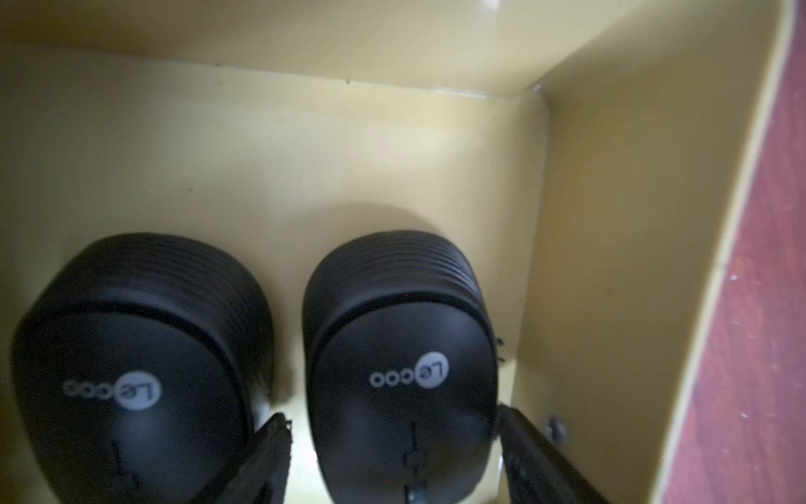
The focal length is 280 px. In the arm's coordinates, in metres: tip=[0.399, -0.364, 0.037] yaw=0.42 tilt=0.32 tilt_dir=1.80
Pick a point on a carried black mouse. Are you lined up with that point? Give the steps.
Carried black mouse: pixel (401, 361)
Spot straight below the gripper: (397, 419)
Offset right in the picture ≈ 0.000 m
Offset up in the picture ≈ 0.026 m
Picture right, in the arm's axes = (cos(yaw), sin(yaw)) = (cos(0.42), sin(0.42)) = (0.913, 0.408)
Picture up, in the arm's axes = (-sin(yaw), cos(yaw)) = (-0.408, 0.913)
Move = offset right * picture right + offset up * picture up = 0.000 * (0.913, 0.408) + 0.026 * (-0.408, 0.913) = (-0.011, 0.024) m
New position = tip + move = (0.399, -0.364) + (-0.011, 0.024) = (0.388, -0.340) m
Length of the move = sqrt((-0.011)^2 + 0.024^2) = 0.026 m
Lined up (within 0.02 m)? 0.026 >= 0.02, so no
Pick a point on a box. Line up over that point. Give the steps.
Box: pixel (552, 132)
Spot straight below the gripper: (397, 419)
Offset right in the picture ≈ 0.051 m
Offset up in the picture ≈ 0.089 m
Picture right, in the arm's axes = (cos(yaw), sin(yaw)) = (cos(0.42), sin(0.42)) = (0.913, 0.408)
Picture up, in the arm's axes = (-sin(yaw), cos(yaw)) = (-0.408, 0.913)
Move = offset right * picture right + offset up * picture up = 0.051 * (0.913, 0.408) + 0.089 * (-0.408, 0.913) = (0.010, 0.102) m
New position = tip + move = (0.399, -0.364) + (0.010, 0.102) = (0.409, -0.262) m
Length of the move = sqrt(0.010^2 + 0.102^2) = 0.102 m
Lined up before the move (within 0.02 m)? 0.102 >= 0.02, so no
